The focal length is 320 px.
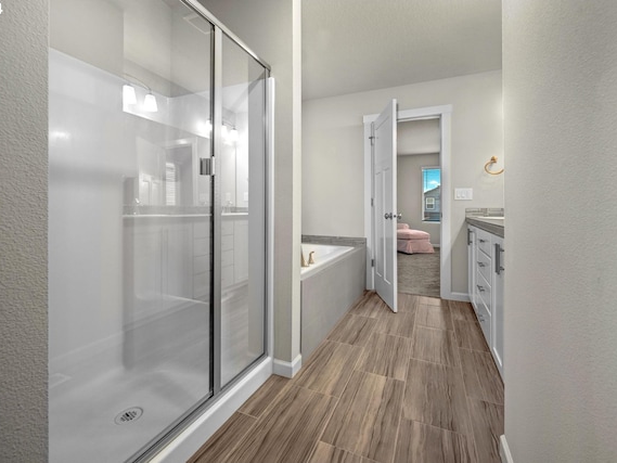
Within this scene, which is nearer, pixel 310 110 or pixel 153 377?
pixel 153 377

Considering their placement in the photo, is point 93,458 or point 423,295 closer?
point 93,458

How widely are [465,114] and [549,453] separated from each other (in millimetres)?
3249

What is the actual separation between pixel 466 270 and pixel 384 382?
2.02 metres

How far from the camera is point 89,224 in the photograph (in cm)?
132

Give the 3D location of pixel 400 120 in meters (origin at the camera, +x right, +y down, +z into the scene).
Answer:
(1.03, -1.24, 3.57)

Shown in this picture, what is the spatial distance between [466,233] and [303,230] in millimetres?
1851

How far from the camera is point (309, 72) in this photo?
3.24 m

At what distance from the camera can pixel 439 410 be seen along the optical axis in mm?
1517

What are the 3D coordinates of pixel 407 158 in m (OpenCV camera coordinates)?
(2.60, -1.92, 8.41)

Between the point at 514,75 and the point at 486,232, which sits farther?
the point at 486,232

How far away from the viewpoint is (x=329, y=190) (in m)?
3.90

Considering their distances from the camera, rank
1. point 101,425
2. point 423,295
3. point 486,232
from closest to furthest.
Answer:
point 101,425 < point 486,232 < point 423,295

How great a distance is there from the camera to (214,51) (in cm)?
139

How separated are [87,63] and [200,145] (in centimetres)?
51

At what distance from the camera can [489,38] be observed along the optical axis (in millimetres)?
2638

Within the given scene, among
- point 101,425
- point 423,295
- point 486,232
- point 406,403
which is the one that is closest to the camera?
point 101,425

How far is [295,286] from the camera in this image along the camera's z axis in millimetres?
1817

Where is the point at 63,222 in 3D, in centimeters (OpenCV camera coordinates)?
(-98, -3, 123)

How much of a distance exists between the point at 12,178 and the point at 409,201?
8.60m

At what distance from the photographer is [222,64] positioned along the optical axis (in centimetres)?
145

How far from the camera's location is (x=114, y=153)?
4.17 feet

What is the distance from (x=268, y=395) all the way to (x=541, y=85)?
1.66m
